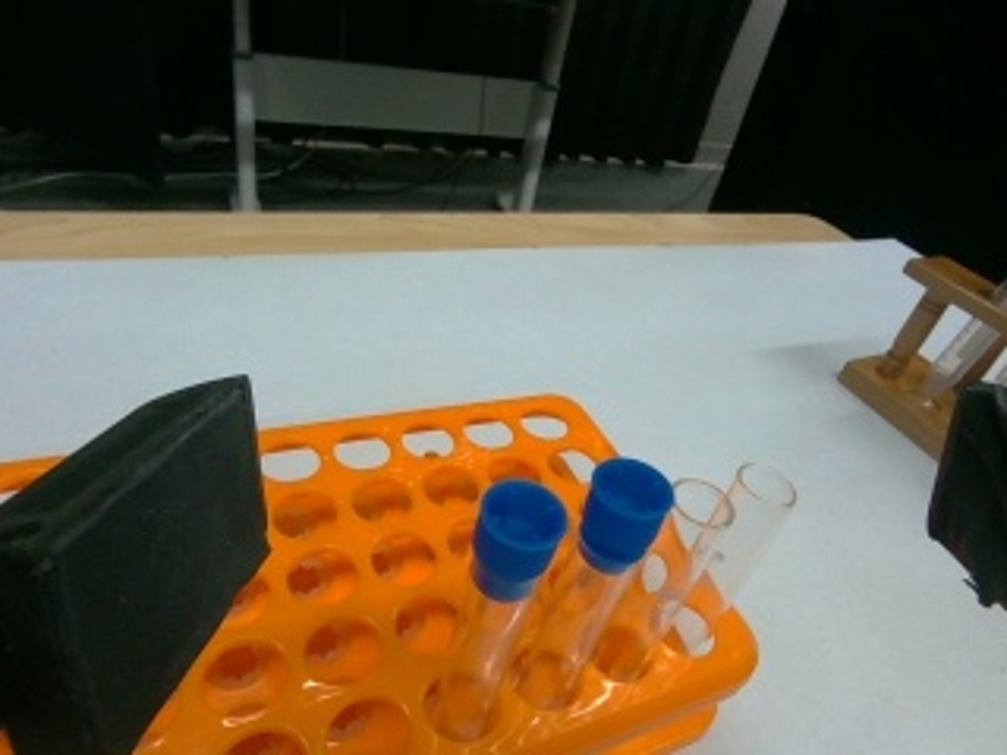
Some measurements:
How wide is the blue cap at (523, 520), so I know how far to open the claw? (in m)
A grasp on the blue cap at (523, 520) requires a jaw opening of about 0.013 m.
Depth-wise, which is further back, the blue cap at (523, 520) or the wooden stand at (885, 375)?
Of the pair the blue cap at (523, 520) and the wooden stand at (885, 375), the one farther out is the wooden stand.
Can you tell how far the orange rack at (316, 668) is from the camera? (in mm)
From the viewpoint of this photo, the orange rack at (316, 668) is 167 mm away.
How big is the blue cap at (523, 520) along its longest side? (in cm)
The span of the blue cap at (523, 520) along its longest direction is 2.2 cm.
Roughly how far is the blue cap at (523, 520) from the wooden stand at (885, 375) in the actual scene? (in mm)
The estimated distance from the wooden stand at (885, 375) to the blue cap at (523, 520) is 354 mm.
